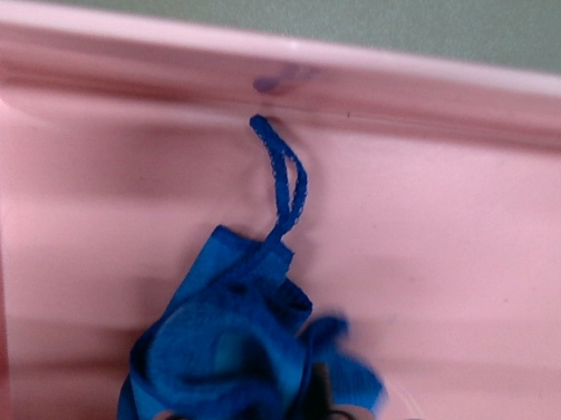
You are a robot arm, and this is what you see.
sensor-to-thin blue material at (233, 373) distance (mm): 153
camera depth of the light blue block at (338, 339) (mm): can't see any light blue block
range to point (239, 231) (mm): 177
